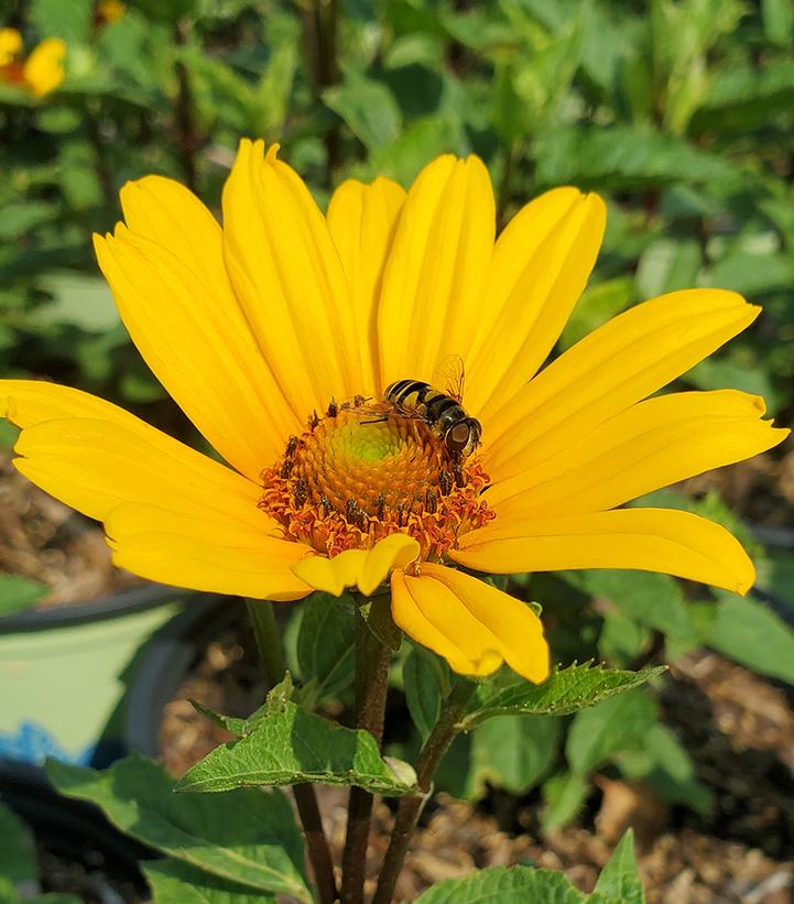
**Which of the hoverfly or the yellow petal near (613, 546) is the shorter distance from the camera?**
The yellow petal

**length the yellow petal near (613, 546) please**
Approx. 0.9 in

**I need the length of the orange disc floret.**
Approx. 0.8 in

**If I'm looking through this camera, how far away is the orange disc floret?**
Approx. 5.9 in

